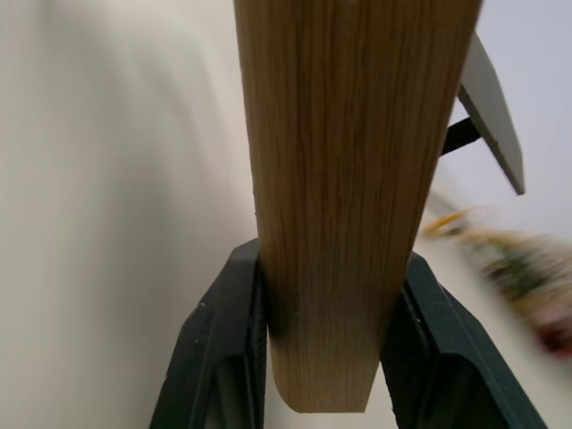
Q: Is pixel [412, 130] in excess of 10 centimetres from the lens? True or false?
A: false
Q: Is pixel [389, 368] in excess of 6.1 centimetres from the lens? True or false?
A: true
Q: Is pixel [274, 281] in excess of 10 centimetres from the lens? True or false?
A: false
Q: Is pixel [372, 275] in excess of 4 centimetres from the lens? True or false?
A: true
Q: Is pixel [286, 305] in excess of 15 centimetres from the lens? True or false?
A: false
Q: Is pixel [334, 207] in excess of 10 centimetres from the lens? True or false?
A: false
